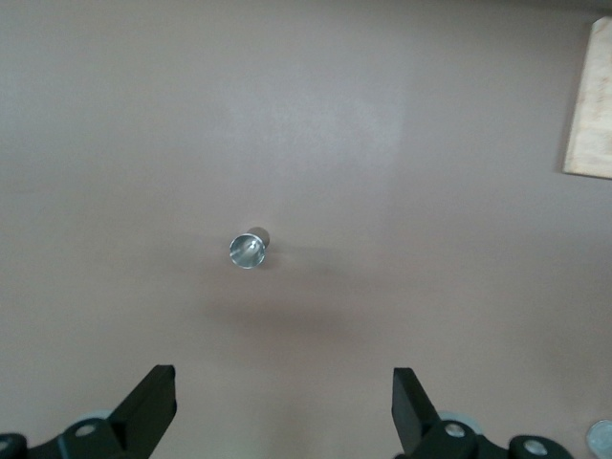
**Is the jigger seen at x=250, y=251 out past 80 cm from the camera?**
nope

**Where along the depth axis is the surface at x=294, y=249, counting from the camera?**
62.6 cm

**what is distance of the surface at x=196, y=138 to the camera**
59.5 cm

